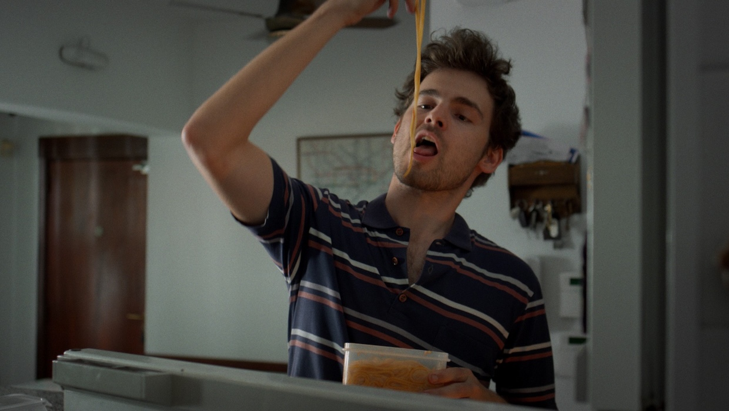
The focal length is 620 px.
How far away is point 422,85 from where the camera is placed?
5.09 ft

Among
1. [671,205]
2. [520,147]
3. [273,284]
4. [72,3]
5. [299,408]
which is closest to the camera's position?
[671,205]

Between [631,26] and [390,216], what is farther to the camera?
[390,216]

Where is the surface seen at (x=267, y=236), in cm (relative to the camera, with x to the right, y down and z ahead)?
(-19, 6, 124)

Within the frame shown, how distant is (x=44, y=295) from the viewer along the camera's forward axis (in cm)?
575

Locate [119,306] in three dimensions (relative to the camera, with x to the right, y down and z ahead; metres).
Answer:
(-2.20, 0.90, 5.59)

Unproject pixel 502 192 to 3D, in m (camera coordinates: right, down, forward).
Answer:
(0.61, -0.06, 2.75)

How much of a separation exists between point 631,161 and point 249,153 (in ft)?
2.44

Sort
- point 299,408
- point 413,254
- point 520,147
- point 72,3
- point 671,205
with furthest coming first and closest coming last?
point 72,3, point 520,147, point 413,254, point 299,408, point 671,205

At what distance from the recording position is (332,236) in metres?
1.34

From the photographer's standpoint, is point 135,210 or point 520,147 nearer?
point 520,147

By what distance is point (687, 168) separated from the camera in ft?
1.64

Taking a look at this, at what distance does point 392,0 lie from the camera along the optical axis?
115cm

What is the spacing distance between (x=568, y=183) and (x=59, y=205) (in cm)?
485

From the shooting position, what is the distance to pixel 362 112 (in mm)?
4949

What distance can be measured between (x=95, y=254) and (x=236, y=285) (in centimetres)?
143

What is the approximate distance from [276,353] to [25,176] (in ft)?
9.52

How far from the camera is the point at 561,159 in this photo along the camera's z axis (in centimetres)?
259

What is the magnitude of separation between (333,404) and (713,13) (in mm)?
477

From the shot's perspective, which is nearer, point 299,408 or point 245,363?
point 299,408

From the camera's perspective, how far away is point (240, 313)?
521cm

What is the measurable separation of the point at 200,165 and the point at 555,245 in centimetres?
195

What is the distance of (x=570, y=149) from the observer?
8.54ft
